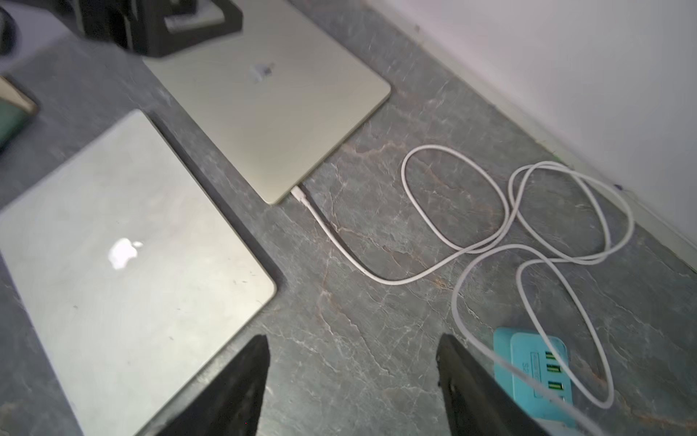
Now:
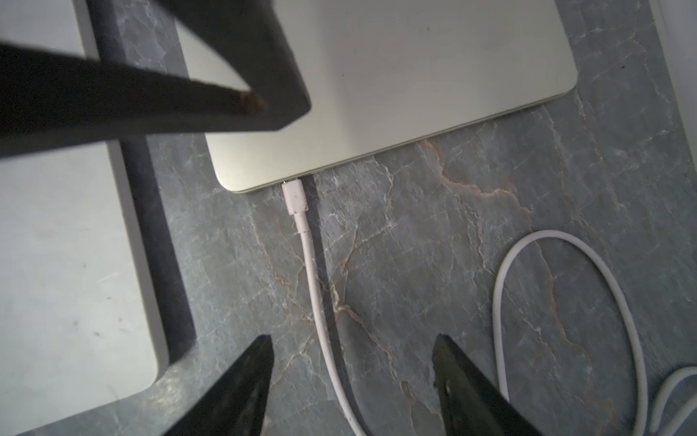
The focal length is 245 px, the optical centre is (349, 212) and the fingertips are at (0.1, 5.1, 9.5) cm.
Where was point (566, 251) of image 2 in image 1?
[429, 152]
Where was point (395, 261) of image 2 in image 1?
[354, 198]
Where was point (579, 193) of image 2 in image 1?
[421, 127]
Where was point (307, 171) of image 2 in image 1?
[298, 180]
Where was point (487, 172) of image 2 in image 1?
[376, 141]
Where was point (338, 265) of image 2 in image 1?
[330, 212]
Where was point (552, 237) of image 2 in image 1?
[418, 150]
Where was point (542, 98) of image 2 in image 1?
[380, 100]
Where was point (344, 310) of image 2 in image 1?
[341, 229]
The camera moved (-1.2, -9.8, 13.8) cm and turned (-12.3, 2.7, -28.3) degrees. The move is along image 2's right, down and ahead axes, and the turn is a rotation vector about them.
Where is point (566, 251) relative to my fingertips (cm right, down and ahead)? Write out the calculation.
In image 1: (429, 152)
Lens distortion: small
With the camera's turn undone = (429, 152) rotated by (12.3, -2.7, 28.3) degrees = (454, 142)
Shift in x = 454 - 566 = -112 px
Pixels from centre = 454 - 349 = 105 px
Depth = (focal length × move right - pixels from centre × move ahead) / shift = (245 × (-1.2) - 105 × 13.8) / (-112) = (-294 - 1449) / (-112) = -1743 / (-112) = 15.6 cm
Right of the camera ≈ 13.9 cm
Down from the camera ≈ 2.3 cm
Offset = (right, down, depth) - fingertips = (13.9, 2.3, 15.6) - (0.1, 5.1, 9.5) = (13.8, -2.8, 6.1) cm
If I closed now, would that point be between the fingertips? no
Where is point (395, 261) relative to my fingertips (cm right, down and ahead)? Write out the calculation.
In image 1: (354, 198)
Lens distortion: small
With the camera's turn undone = (354, 198) rotated by (12.3, -2.7, 28.3) degrees = (362, 147)
Shift in y = 147 - 261 = -114 px
Pixels from centre = 147 - 212 = -65 px
Depth = (focal length × move down - pixels from centre × move ahead) / shift = (245 × (-9.8) - (-65) × 13.8) / (-114) = (-2401 - (-897)) / (-114) = -1504 / (-114) = 13.2 cm
Right of the camera ≈ 2.5 cm
Down from the camera ≈ 2.4 cm
Offset = (right, down, depth) - fingertips = (2.5, 2.4, 13.2) - (0.1, 5.1, 9.5) = (2.4, -2.7, 3.7) cm
If I closed now, would that point be between the fingertips? no
